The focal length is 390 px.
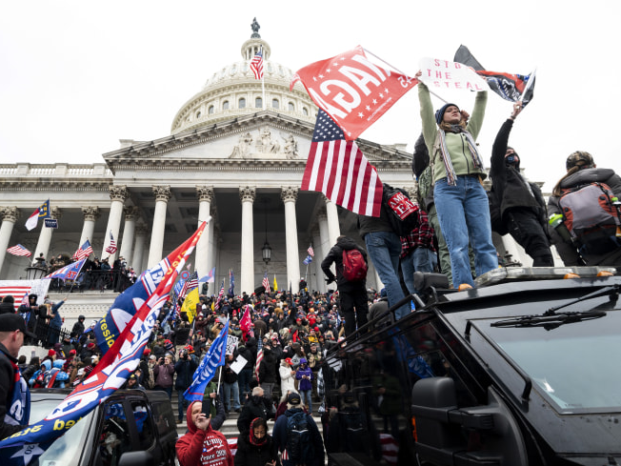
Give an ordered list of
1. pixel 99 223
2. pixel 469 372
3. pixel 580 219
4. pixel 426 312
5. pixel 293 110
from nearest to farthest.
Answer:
pixel 469 372
pixel 426 312
pixel 580 219
pixel 99 223
pixel 293 110

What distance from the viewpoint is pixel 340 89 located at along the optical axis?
5789 millimetres

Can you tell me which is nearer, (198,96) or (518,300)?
(518,300)

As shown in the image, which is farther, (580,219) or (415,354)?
(580,219)

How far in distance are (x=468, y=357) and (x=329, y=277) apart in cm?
434

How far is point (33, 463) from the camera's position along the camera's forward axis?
2804 mm

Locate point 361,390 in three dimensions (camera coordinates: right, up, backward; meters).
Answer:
(0.43, -1.33, -3.33)

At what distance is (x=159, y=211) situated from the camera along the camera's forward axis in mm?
26653

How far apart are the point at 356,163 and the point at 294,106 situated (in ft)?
167

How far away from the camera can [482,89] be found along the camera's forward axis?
193 inches

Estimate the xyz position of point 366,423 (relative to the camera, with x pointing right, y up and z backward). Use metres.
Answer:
(0.44, -1.52, -3.16)

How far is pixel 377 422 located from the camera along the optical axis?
2.87m

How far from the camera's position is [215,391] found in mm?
10311

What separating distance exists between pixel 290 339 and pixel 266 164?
56.9ft

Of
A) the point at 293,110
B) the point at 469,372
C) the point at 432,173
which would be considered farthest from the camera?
the point at 293,110

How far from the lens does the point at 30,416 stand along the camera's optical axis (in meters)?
3.40

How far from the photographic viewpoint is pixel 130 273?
23.7 meters

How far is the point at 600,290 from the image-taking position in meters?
2.29

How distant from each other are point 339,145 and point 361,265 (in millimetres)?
1920

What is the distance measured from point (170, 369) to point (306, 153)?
22.2 meters

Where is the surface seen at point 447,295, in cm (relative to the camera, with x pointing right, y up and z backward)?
(81, -37, -234)

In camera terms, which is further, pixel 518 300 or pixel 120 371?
pixel 120 371

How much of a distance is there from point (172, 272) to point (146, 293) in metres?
0.55
